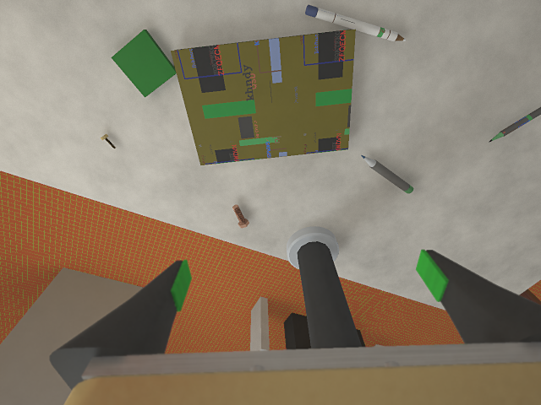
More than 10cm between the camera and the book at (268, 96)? Yes.
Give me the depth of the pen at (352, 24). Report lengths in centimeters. 29.5cm.
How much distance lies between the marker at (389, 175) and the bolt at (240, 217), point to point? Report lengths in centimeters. 23.2cm.
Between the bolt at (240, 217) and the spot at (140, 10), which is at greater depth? The bolt at (240, 217).
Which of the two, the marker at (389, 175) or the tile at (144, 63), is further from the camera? The marker.
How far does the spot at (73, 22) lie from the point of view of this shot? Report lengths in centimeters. 29.2cm.
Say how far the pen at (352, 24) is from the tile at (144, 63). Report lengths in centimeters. 23.6cm.
